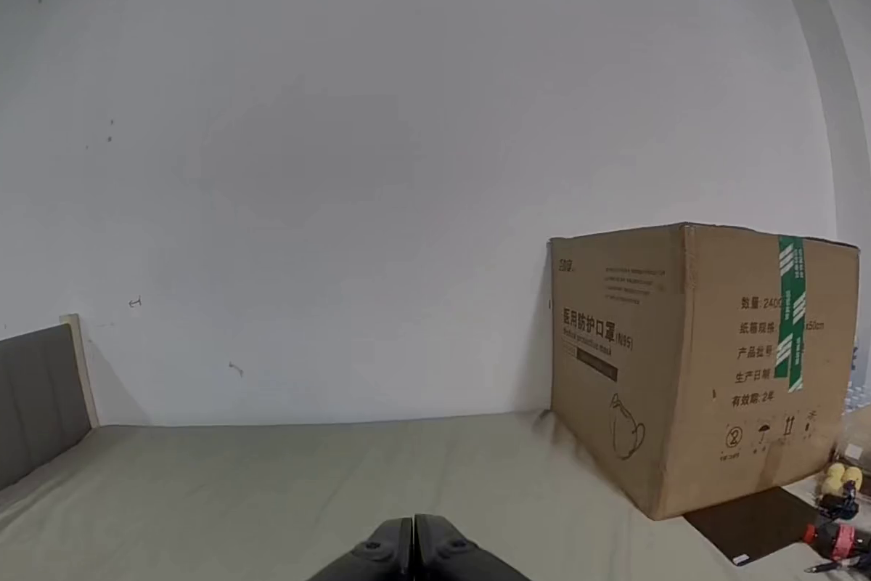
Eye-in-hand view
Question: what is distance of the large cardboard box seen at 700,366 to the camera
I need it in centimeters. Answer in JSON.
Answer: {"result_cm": 55.4}

